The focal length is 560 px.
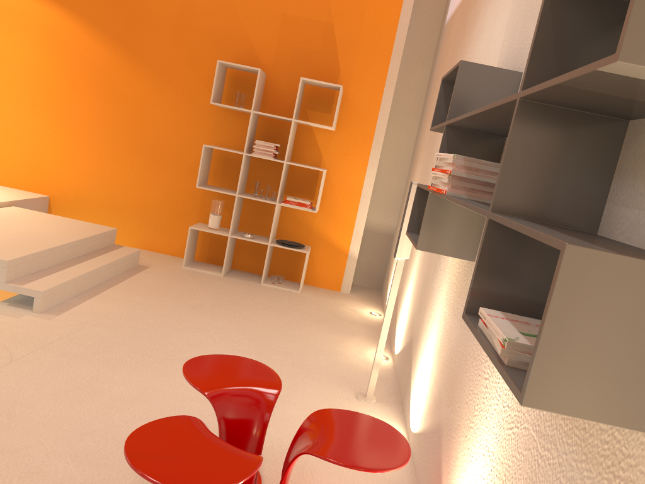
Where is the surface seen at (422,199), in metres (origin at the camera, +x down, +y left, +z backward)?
(-0.21, -0.50, -2.80)

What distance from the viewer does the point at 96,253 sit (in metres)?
4.77

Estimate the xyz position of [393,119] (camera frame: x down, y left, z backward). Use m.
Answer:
(-1.32, -0.76, -6.02)

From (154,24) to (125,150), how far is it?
128 cm

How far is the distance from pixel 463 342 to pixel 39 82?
207 inches

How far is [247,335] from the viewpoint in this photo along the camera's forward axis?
13.1 feet

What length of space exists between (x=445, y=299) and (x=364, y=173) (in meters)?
3.02

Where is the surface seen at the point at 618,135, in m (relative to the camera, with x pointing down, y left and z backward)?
(-0.24, -0.67, -1.26)

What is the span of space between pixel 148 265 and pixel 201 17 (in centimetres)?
248

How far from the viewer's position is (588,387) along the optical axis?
0.86 m

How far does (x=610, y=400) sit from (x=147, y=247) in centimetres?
551

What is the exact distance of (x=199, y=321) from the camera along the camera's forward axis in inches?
161

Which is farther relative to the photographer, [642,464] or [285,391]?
[285,391]

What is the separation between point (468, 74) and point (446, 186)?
549mm

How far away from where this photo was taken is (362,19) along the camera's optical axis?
541 centimetres

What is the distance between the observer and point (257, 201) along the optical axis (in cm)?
573

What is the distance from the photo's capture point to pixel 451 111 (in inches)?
89.5

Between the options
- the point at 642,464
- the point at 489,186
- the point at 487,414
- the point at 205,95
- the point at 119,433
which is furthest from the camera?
the point at 205,95

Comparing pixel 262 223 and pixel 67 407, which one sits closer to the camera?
pixel 67 407

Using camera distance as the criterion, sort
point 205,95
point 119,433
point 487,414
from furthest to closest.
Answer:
point 205,95 → point 119,433 → point 487,414

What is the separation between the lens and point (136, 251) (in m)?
5.13

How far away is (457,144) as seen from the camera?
2.29 m

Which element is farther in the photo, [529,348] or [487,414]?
[487,414]
